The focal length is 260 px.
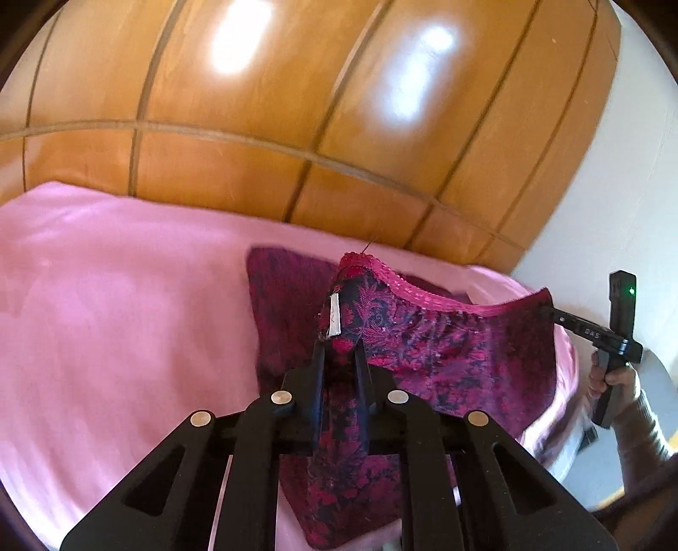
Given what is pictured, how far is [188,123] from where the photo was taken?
0.364 metres

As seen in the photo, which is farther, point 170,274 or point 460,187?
point 460,187

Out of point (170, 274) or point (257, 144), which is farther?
point (257, 144)

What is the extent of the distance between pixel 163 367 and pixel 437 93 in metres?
0.691

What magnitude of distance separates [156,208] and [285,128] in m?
0.296

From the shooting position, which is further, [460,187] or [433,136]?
[460,187]

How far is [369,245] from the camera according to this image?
0.648 meters

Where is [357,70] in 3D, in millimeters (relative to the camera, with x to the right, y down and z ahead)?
(32, -410, 378)

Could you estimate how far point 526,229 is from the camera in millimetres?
924

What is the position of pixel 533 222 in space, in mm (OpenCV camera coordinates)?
(865, -276, 915)

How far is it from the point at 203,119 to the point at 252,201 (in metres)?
0.219

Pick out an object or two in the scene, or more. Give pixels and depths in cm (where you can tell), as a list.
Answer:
- wooden headboard (297, 106): 41.3 cm
- patterned red garment (458, 352)

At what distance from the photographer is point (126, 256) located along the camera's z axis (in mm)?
279

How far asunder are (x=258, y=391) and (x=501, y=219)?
0.961 metres

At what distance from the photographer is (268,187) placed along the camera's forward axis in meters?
0.526

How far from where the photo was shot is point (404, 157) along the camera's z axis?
56.0cm

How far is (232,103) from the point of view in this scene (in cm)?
36.7

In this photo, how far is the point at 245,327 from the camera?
285 mm
